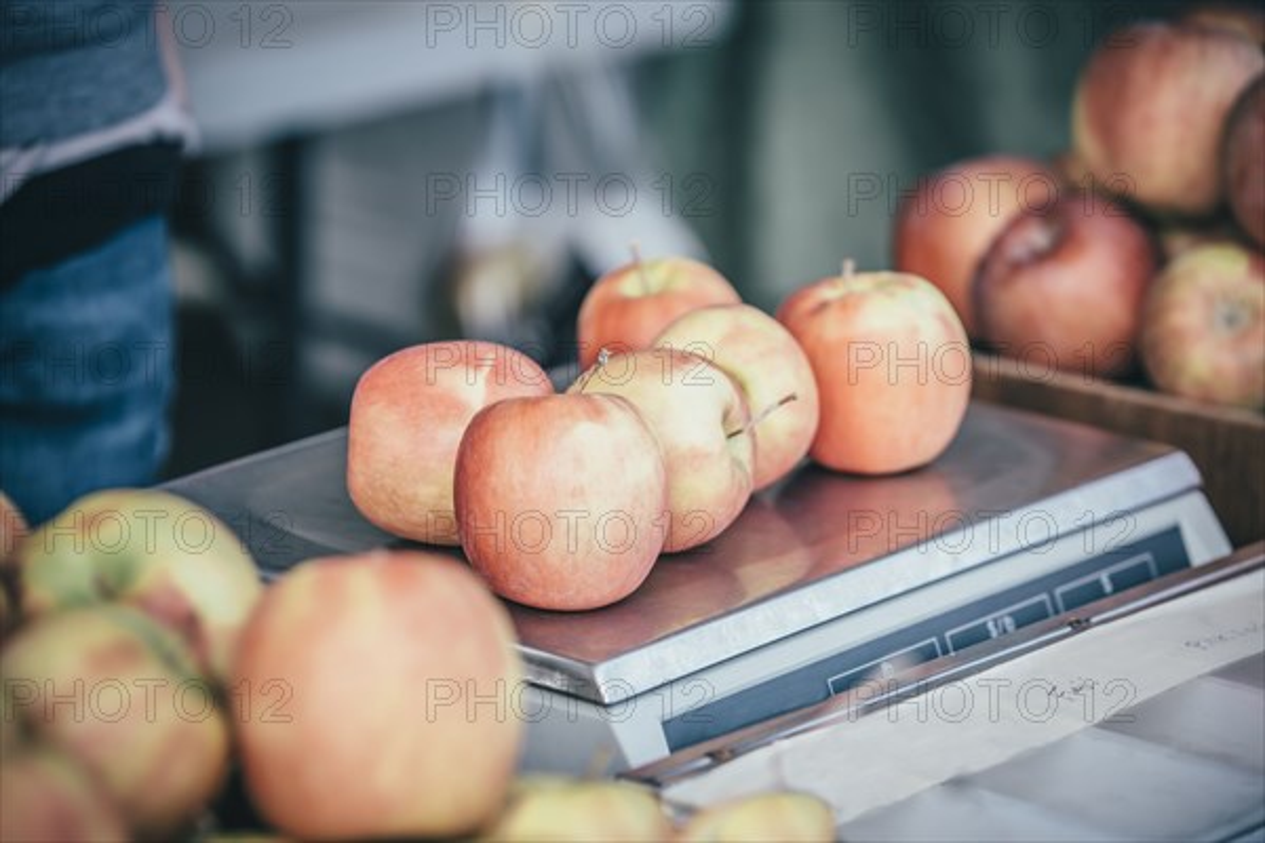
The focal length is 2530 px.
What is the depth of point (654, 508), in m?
0.888
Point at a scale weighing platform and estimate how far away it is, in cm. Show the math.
Location: (791, 580)
Edge pixels: (167, 487), (1221, 538)
Span in the image = sqrt((1221 - 167)**2 + (538 - 487)**2) = 1055 px
True span ~ 39.7 cm
Distance = focal length * true span / span in the image = 2530 * 39.7 / 1055 = 95.2 cm
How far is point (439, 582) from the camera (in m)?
0.676
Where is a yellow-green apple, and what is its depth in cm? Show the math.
Location: (146, 567)
Edge pixels: (30, 536), (258, 597)
Span in the image = sqrt((258 - 30)**2 + (597 - 536)**2) = 236 px
True span ~ 6.5 cm
Distance = focal length * true span / span in the image = 2530 * 6.5 / 236 = 69.7 cm
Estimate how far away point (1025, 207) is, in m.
1.242
